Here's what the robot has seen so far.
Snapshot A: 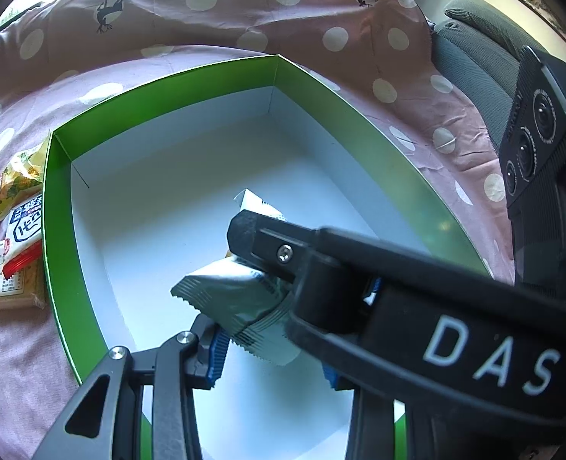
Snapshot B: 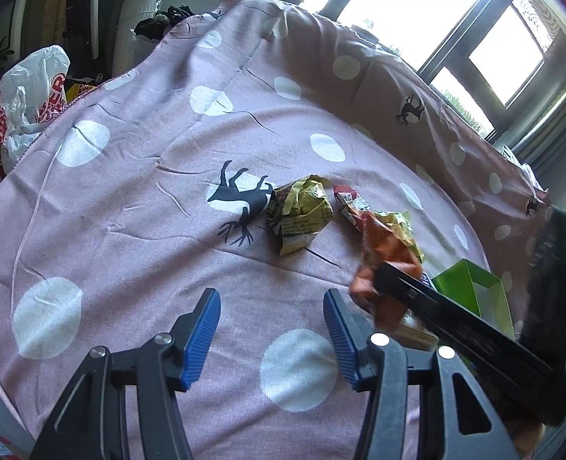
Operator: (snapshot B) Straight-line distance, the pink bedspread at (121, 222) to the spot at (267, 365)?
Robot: approximately 161 mm
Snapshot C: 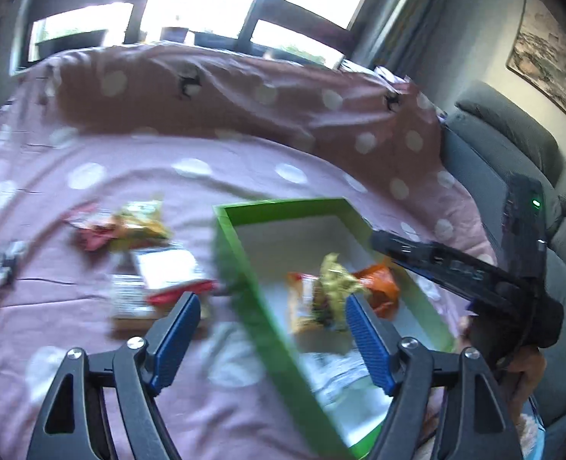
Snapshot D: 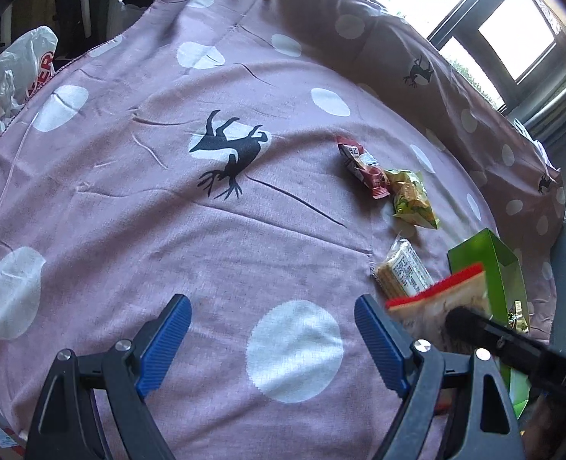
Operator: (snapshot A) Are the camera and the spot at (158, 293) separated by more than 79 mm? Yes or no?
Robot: yes
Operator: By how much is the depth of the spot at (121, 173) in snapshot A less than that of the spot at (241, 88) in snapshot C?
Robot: 365 mm
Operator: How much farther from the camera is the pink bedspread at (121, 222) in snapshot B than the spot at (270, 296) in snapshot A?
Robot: 75 mm
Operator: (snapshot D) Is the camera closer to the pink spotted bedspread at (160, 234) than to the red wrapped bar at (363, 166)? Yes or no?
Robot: yes
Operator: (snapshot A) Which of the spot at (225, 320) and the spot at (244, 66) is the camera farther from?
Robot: the spot at (244, 66)
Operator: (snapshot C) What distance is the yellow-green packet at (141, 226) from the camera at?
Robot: approximately 237 mm
